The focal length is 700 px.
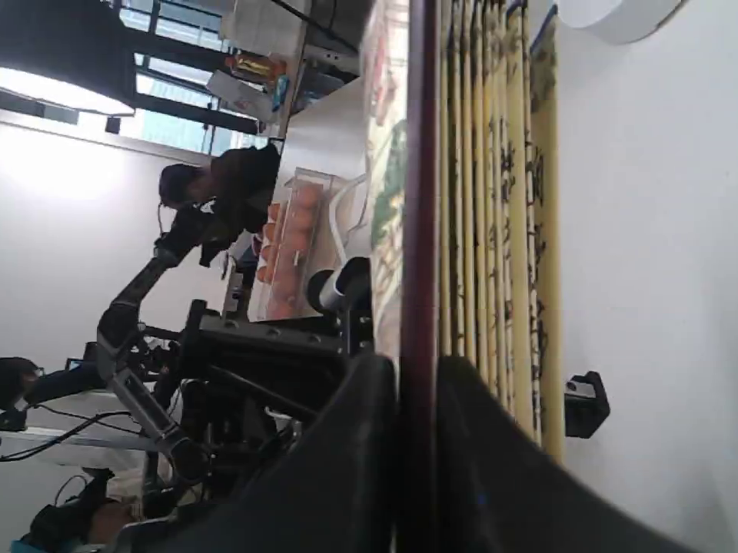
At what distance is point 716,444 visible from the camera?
0.974 feet

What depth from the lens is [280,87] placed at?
8.802 ft

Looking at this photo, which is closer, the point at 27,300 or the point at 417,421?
the point at 417,421

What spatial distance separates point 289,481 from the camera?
77 mm

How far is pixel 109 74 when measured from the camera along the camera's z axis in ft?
11.177

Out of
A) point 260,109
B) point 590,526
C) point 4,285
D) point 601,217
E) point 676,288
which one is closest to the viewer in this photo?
point 590,526

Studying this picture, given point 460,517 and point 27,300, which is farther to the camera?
point 27,300

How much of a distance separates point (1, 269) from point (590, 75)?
364.2cm

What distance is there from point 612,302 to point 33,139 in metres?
3.848

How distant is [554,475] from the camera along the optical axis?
0.257ft

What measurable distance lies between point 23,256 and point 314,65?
187.0 centimetres

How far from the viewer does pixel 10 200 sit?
3.582 metres

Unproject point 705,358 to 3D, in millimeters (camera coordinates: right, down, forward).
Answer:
(151, 37, 310)

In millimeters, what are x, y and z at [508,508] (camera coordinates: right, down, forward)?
(14, 23, 70)

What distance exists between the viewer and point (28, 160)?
3.642 m

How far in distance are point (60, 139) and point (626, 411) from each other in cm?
387.4

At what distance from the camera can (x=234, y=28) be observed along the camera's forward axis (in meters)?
2.693

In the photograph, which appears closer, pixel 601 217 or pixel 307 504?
pixel 307 504

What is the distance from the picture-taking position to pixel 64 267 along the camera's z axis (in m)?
3.599

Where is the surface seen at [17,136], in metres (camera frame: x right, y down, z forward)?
(-1.784, -0.718, 3.655)

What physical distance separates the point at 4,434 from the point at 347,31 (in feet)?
5.600

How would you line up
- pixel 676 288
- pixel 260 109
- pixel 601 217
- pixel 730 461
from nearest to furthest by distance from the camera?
pixel 730 461
pixel 676 288
pixel 601 217
pixel 260 109

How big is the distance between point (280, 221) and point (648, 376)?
3.959 ft
